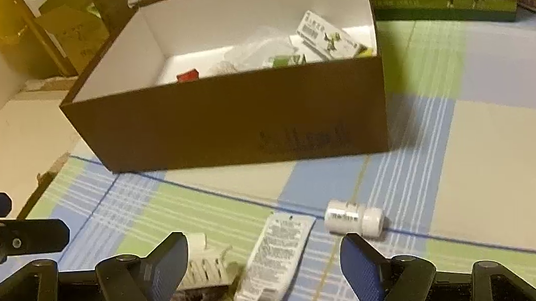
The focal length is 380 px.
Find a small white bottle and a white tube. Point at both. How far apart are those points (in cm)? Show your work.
Small white bottle: at (354, 218), depth ≈ 30.5 cm
White tube: at (265, 276), depth ≈ 30.4 cm
Offset across the image ≈ 8.8 cm
Depth offset = 30.5 − 30.4 = 0.1 cm
Distance = √(offset across the image² + depth offset²) = √(8.8² + 0.1²) = 8.8 cm
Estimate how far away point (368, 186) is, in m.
0.349
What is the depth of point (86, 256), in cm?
38.3
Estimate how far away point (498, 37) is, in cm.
43.3
